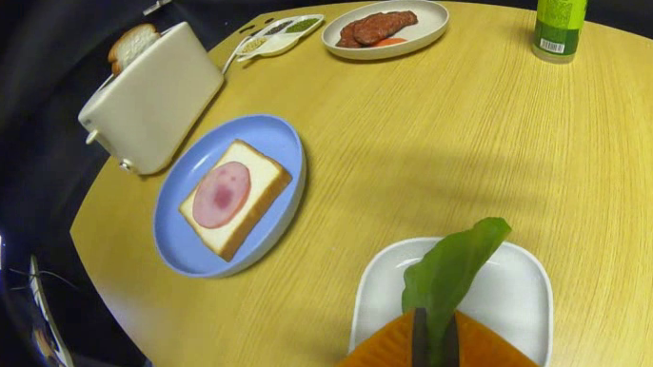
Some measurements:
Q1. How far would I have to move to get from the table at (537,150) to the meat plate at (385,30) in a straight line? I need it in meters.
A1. 0.310 meters

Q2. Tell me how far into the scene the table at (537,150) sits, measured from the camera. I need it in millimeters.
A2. 234 millimeters

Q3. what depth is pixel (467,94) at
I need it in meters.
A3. 0.305 meters

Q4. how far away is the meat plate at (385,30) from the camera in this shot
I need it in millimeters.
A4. 411 millimeters

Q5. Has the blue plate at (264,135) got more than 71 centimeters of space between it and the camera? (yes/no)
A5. no

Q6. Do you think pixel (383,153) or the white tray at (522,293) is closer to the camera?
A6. the white tray at (522,293)

